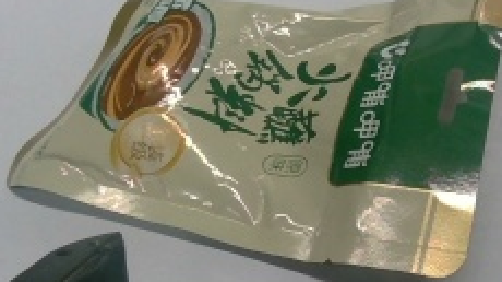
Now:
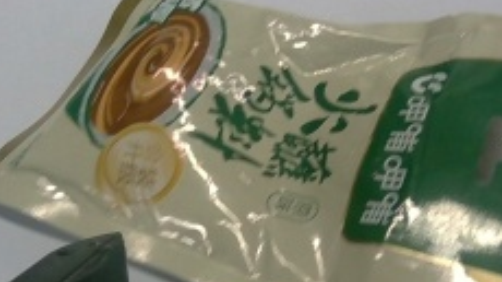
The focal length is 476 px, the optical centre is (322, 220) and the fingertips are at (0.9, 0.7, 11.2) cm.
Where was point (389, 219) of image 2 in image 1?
[368, 161]
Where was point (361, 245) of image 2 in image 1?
[346, 186]
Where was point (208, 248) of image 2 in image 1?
[213, 206]
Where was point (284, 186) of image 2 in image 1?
[277, 150]
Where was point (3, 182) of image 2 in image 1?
[30, 170]
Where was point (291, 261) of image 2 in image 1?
[286, 208]
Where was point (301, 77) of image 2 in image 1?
[284, 58]
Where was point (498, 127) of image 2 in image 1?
[456, 77]
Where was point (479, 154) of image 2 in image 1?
[441, 99]
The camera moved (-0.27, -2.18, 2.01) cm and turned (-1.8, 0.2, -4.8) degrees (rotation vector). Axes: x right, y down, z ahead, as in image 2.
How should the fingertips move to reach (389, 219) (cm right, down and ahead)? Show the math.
In image 1: (368, 161)
Lens distortion: small
Without the rotation = (368, 161) rotated by (1.8, -0.2, 4.8) degrees = (372, 150)
Disparity in y = 150 − 219 = -69 px
Pixels from centre = 150 − 220 = -70 px
Depth = (focal length × move down − pixels from centre × move ahead) / disparity = (476 × (-2.18) − (-70) × 2.01) / (-69) = (-1037.68 − (-140.7)) / (-69) = -896.98 / (-69) = 13.0 cm
Right of the camera = (x − centre x) × depth / focal length = (389 − 322) × 13.0 / 476 = 1.8 cm
Down from the camera = (y − centre y) × depth / focal length = (219 − 220) × 13.0 / 476 = 0.0 cm
From the fingertips = (right, down, depth) − fingertips = (1.8, 0.0, 13.0) − (0.9, 0.7, 11.2) = (0.9, -0.7, 1.8) cm
Would closing now pinch that exact spot? no
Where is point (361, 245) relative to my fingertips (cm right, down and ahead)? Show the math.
In image 1: (346, 186)
Lens distortion: small
Without the rotation = (346, 186) rotated by (1.8, -0.2, 4.8) degrees = (348, 173)
Disparity in y = 173 − 245 = -72 px
Pixels from centre = 173 − 220 = -47 px
Depth = (focal length × move down − pixels from centre × move ahead) / disparity = (476 × (-2.18) − (-47) × 2.01) / (-72) = (-1037.68 − (-94.47)) / (-72) = -943.21 / (-72) = 13.1 cm
Right of the camera = (x − centre x) × depth / focal length = (361 − 322) × 13.1 / 476 = 1.1 cm
Down from the camera = (y − centre y) × depth / focal length = (245 − 220) × 13.1 / 476 = 0.7 cm
From the fingertips = (right, down, depth) − fingertips = (1.1, 0.7, 13.1) − (0.9, 0.7, 11.2) = (0.2, 0.0, 1.9) cm
Would closing now pinch that exact spot? no
